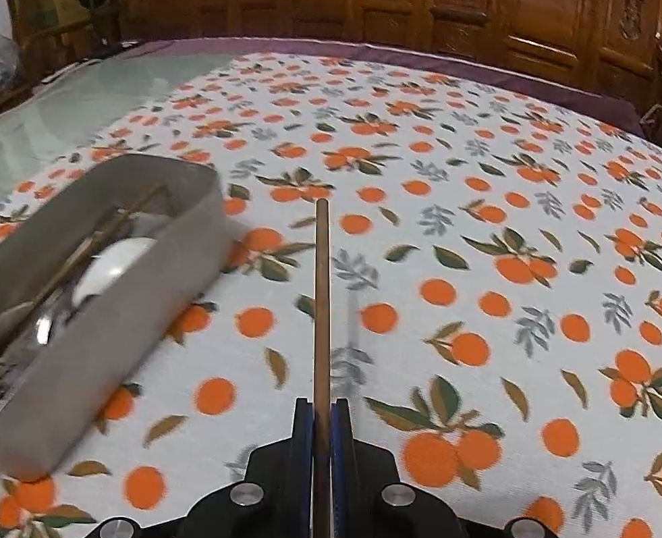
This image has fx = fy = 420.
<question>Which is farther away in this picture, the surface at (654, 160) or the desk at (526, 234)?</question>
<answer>The surface at (654, 160)</answer>
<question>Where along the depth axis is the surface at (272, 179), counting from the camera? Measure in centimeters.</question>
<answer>33.4 centimeters</answer>
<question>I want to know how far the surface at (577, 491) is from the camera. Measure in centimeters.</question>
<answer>14.5 centimeters</answer>
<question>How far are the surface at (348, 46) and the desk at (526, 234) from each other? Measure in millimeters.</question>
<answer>1050 millimeters</answer>
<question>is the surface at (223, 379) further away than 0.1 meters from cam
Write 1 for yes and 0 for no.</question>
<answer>1</answer>
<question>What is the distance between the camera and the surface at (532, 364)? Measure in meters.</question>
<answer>0.198 meters</answer>
